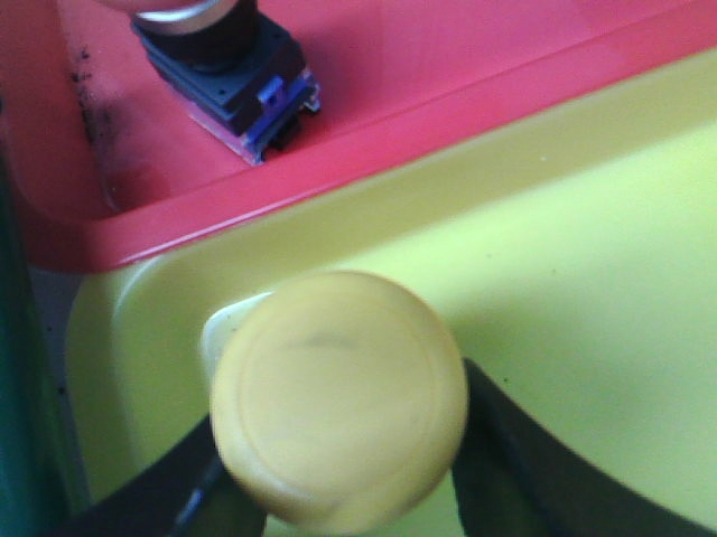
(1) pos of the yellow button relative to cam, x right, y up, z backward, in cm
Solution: (-0.2, -1.9, -7.7)
